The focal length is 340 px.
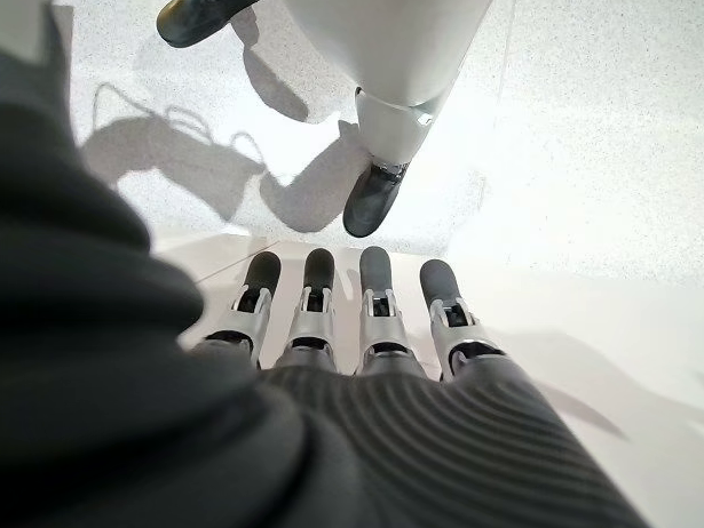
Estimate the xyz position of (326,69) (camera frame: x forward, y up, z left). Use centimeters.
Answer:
(47.7, 27.3, 3.6)

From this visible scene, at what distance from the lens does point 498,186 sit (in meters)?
0.50

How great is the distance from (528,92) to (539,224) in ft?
0.59

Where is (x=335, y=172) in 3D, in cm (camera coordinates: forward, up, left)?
(49.4, 13.4, 2.4)

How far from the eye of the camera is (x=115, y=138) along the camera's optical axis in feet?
1.56

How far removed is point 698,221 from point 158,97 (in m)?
0.78

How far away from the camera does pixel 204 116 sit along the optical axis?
1.567 ft

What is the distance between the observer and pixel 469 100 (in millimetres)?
486

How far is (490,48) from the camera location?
480 millimetres

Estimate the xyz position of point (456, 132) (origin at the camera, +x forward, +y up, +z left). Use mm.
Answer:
(491, 184, -143)

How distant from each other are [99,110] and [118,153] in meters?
0.07

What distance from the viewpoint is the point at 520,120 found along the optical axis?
0.49m

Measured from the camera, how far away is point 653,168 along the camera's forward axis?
0.50 metres

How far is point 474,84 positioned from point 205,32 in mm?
376

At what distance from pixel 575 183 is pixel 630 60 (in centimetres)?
17.2

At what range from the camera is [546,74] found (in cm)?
48.3

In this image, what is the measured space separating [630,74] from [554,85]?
0.10 m

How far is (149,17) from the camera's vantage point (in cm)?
46.0
